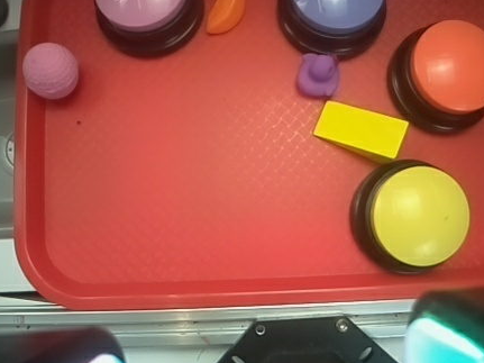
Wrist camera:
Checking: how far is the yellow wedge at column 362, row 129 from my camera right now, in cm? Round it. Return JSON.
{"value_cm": 28}
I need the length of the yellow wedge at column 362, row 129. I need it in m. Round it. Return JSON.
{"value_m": 0.07}
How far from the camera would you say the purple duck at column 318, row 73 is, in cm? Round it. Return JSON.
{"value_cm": 27}
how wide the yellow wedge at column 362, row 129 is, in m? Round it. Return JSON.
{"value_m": 0.03}
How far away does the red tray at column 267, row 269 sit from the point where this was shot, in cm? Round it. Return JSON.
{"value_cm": 29}
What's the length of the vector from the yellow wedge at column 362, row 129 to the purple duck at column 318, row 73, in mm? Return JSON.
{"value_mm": 53}
